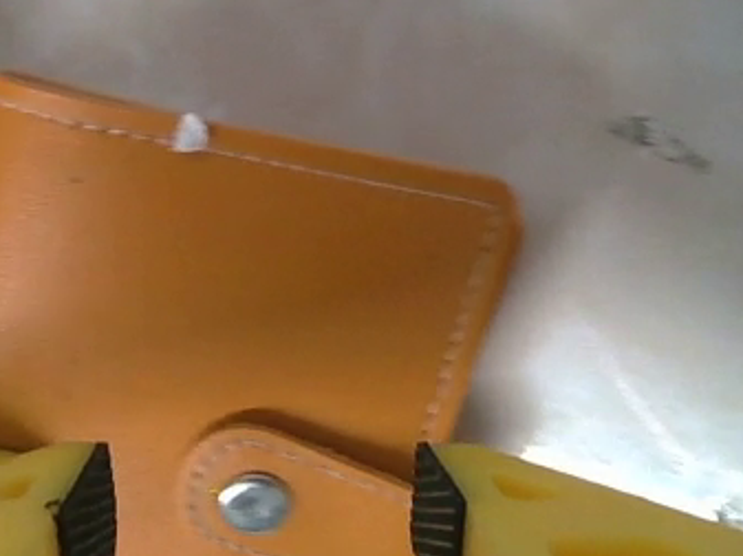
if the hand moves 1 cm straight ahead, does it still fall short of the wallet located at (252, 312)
Yes.
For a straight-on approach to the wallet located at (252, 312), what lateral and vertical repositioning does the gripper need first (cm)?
0.2 to the left; 0.3 up
